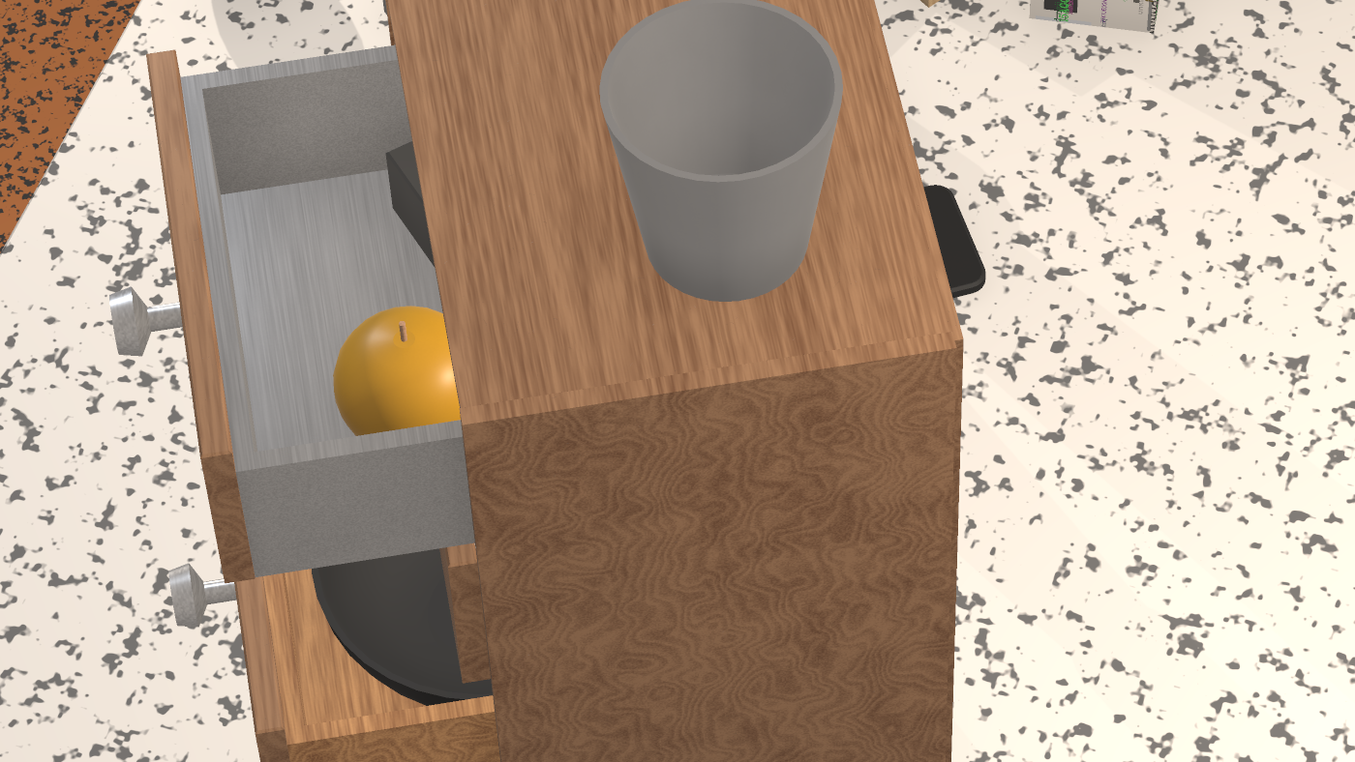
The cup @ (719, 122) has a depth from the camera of 1.8m.
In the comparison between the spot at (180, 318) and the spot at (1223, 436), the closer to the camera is the spot at (180, 318).
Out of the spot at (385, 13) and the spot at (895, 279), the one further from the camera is the spot at (385, 13).
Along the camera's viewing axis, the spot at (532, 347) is 1.8m out.
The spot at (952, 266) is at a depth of 2.4m.
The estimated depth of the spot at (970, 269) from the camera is 2.4m.
